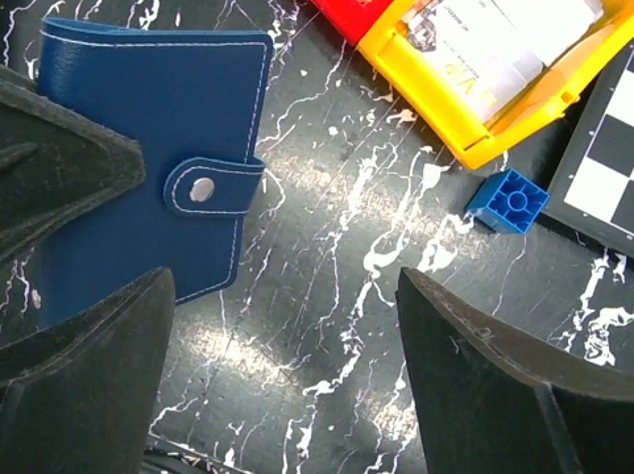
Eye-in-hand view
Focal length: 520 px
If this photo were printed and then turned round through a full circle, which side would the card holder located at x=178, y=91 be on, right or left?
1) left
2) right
1) left

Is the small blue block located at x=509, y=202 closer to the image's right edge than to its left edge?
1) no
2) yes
2) yes

